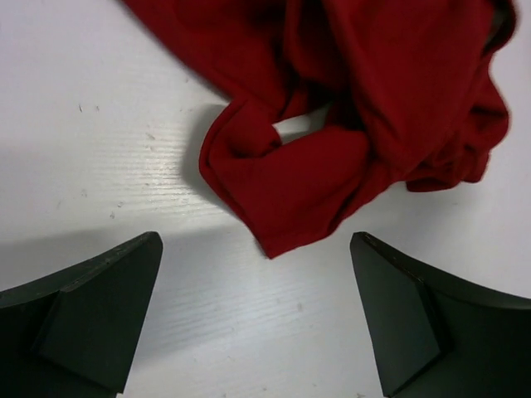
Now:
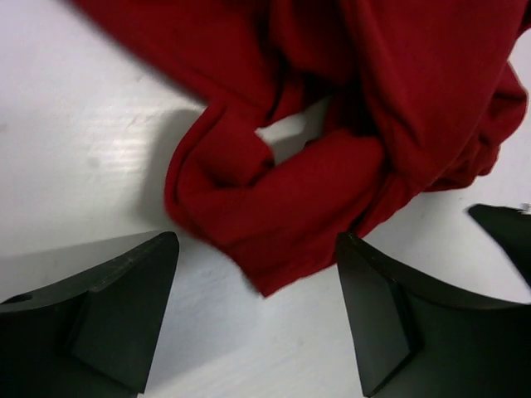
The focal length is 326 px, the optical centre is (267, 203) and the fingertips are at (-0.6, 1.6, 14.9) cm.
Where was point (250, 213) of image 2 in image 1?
[260, 178]
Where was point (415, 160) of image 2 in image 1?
[394, 150]
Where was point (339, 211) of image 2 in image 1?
[333, 188]
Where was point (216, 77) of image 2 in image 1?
[241, 82]
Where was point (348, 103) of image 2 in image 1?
[344, 107]
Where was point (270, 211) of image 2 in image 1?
[275, 178]
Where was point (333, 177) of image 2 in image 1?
[326, 159]
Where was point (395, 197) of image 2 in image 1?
[378, 181]
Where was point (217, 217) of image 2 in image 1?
[236, 178]
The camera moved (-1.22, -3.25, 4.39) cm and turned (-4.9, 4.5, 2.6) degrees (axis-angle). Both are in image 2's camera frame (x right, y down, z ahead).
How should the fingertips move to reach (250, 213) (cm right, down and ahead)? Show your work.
Same point in image 1: (260, 178)
Lens distortion: small
Corrected for the turn = (260, 178) rotated by (4.9, -4.5, -2.6) degrees = (232, 150)
Disparity in y = 150 − 213 = -63 px
Pixels from centre = 150 − 203 = -53 px
Depth = (focal length × move down − pixels from centre × move ahead) ÷ disparity = (326 × (-3.25) − (-53) × 4.39) ÷ (-63) = (-1059.5 − (-232.67)) ÷ (-63) = -826.83 ÷ (-63) = 13.1 cm
Right of the camera = (x − centre x) × depth ÷ focal length = (250 − 267) × 13.1 ÷ 326 = -0.7 cm
Down from the camera = (y − centre y) × depth ÷ focal length = (213 − 203) × 13.1 ÷ 326 = 0.4 cm
Offset = (right, down, depth) − fingertips = (-0.7, 0.4, 13.1) − (-0.6, 1.6, 14.9) = (-0.1, -1.2, -1.8) cm
If I closed now, would that point be between the fingertips? no
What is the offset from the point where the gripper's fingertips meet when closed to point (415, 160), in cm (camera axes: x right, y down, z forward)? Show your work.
Same point in image 1: (394, 150)
Lens distortion: small
Corrected for the turn = (394, 150) rotated by (4.9, -4.5, -2.6) degrees = (364, 118)
Disparity in x = 364 − 415 = -51 px
Pixels from centre = 364 − 267 = 97 px
Depth = (focal length × move right − pixels from centre × move ahead) ÷ disparity = (326 × (-1.22) − 97 × 4.39) ÷ (-51) = (-397.72 − 425.83) ÷ (-51) = -823.55 ÷ (-51) = 16.1 cm
Right of the camera = (x − centre x) × depth ÷ focal length = (415 − 267) × 16.1 ÷ 326 = 7.3 cm
Down from the camera = (y − centre y) × depth ÷ focal length = (160 − 203) × 16.1 ÷ 326 = -2.1 cm
Offset = (right, down, depth) − fingertips = (7.3, -2.1, 16.1) − (-0.6, 1.6, 14.9) = (7.9, -3.7, 1.2) cm
If I closed now, would that point be between the fingertips? no
